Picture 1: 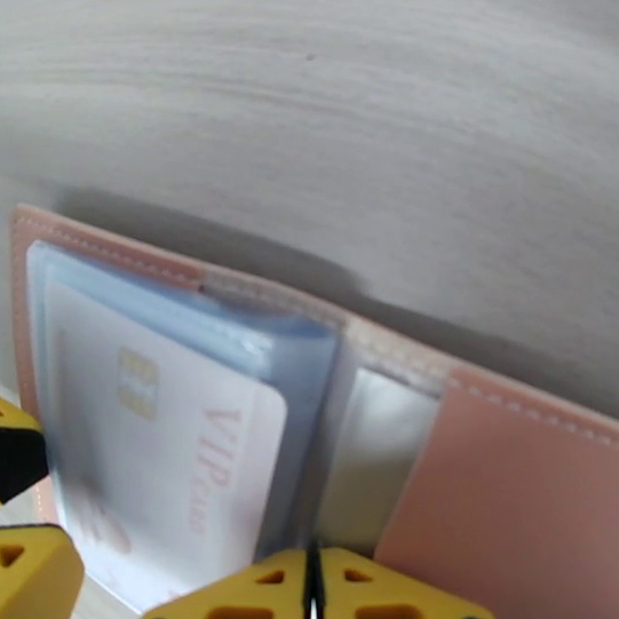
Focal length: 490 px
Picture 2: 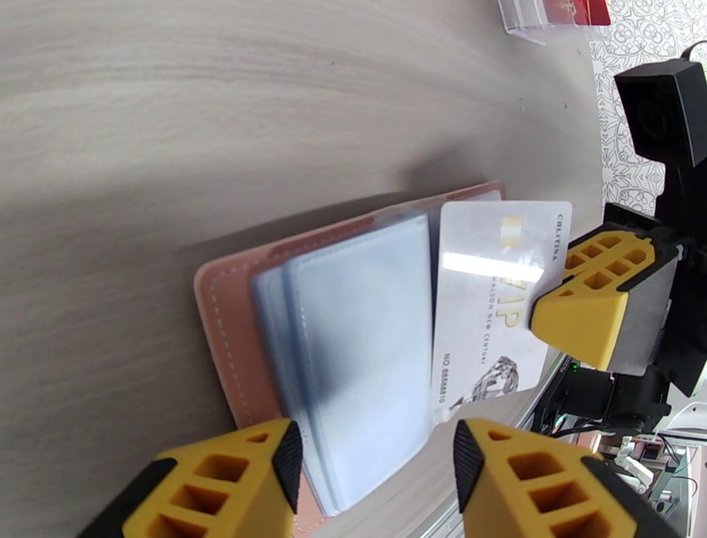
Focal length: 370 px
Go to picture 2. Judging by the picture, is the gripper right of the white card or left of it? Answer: Left
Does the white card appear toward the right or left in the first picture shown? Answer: Left
